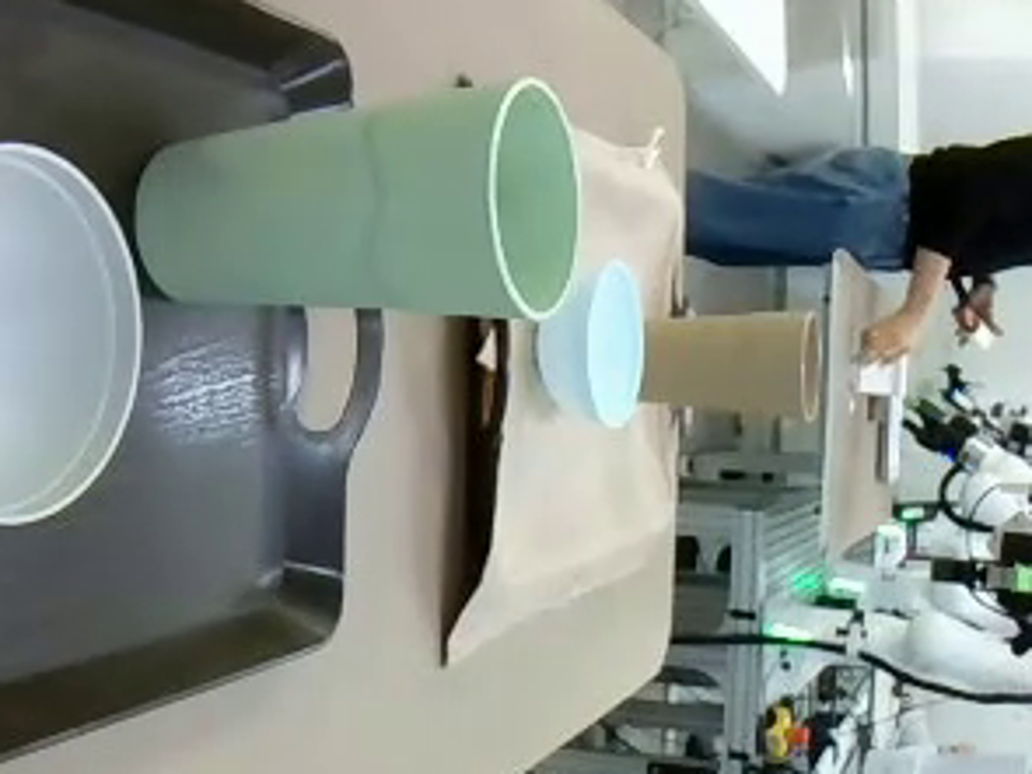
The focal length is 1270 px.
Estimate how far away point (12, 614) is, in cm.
48.8
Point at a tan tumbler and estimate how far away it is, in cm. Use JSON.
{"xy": [750, 365], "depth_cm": 116.2}
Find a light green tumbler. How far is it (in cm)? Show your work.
Position in the image: (439, 201)
Endpoints: (358, 110), (358, 306)
Apparent size = 306 - 110 = 196 px
Physical size ≈ 7.8 cm
Distance = focal length · physical size / apparent size = 1270 · 7.8 / 196 = 50.5 cm
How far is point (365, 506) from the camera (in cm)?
78.5
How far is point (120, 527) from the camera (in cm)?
56.1
